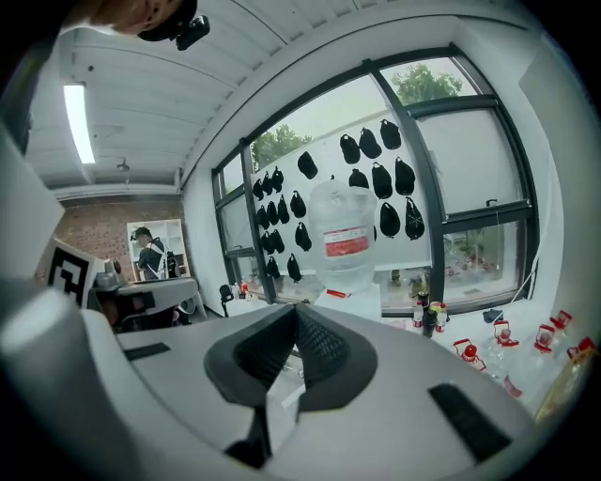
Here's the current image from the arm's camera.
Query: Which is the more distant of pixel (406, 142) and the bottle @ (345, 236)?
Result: Pixel (406, 142) is deeper.
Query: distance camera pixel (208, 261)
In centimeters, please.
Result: Maybe 200.7 centimeters.
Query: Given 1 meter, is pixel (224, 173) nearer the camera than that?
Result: No
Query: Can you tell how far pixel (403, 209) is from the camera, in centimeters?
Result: Depth: 86.1 centimeters.
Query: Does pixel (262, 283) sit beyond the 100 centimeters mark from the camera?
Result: Yes
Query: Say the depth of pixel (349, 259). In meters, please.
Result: I'd say 0.530 meters.
